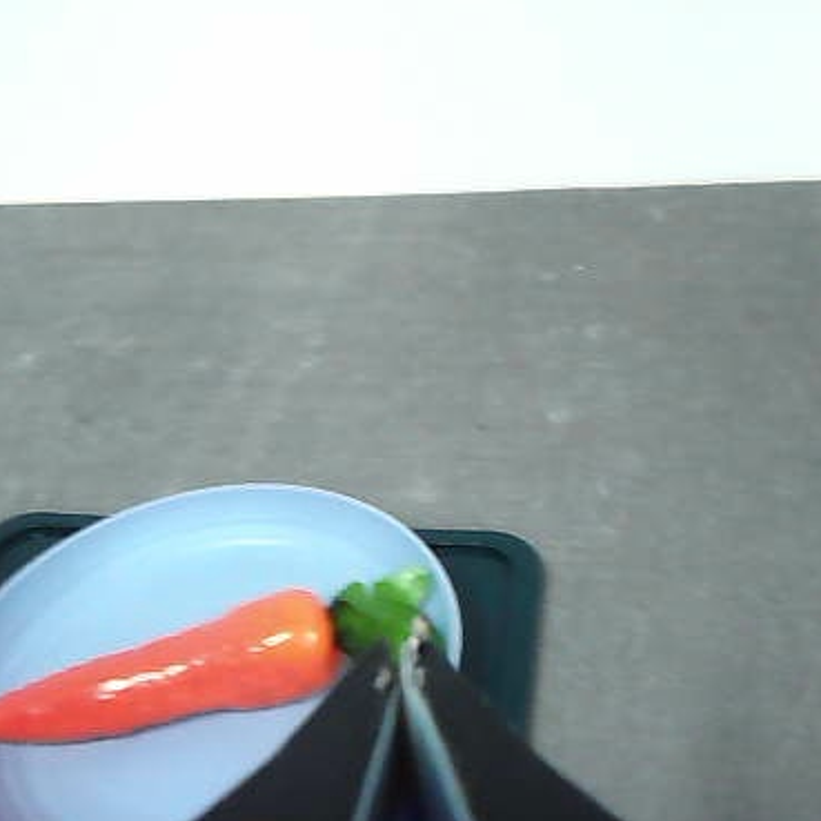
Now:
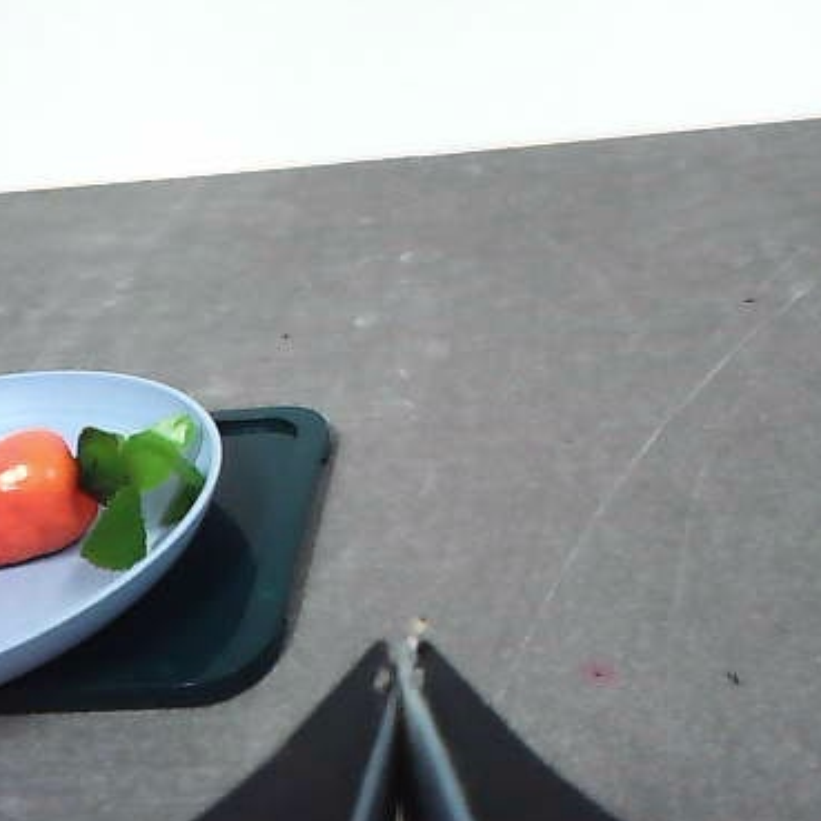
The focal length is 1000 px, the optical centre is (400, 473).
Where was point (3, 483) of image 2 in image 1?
[268, 645]
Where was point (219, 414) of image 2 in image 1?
[434, 538]
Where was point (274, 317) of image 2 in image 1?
[468, 400]
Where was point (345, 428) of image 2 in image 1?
[553, 558]
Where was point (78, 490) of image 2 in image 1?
[334, 649]
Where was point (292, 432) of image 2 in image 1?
[504, 563]
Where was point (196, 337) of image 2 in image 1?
[395, 419]
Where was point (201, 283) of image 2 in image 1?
[391, 347]
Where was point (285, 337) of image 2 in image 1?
[481, 428]
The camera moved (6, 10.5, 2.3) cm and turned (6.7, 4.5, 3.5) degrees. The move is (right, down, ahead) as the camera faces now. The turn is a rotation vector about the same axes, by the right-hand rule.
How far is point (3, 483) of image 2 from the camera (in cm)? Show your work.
Match in image 1: (268, 645)
Lens distortion: small
Corrected for the turn = (268, 645) rotated by (-6.7, -4.5, -3.5) degrees = (197, 782)
Parallax in y = 782 - 483 = 299 px
Pixels from centre = 782 - 473 = 309 px
Depth = (focal length · move down - pixels from centre · move ahead) / parallax = (1000 · 10.5 - 309 · 2.3) / 299 = (10500 - 710.7) / 299 = 9789.3 / 299 = 32.7 cm
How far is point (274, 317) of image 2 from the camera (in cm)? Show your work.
Match in image 1: (468, 400)
Lens distortion: small
Corrected for the turn = (468, 400) rotated by (-6.7, -4.5, -3.5) degrees = (388, 516)
Parallax in y = 516 - 317 = 199 px
Pixels from centre = 516 - 473 = 43 px
Depth = (focal length · move down - pixels from centre · move ahead) / parallax = (1000 · 10.5 - 43 · 2.3) / 199 = (10500 - 98.9) / 199 = 10401.1 / 199 = 52.3 cm
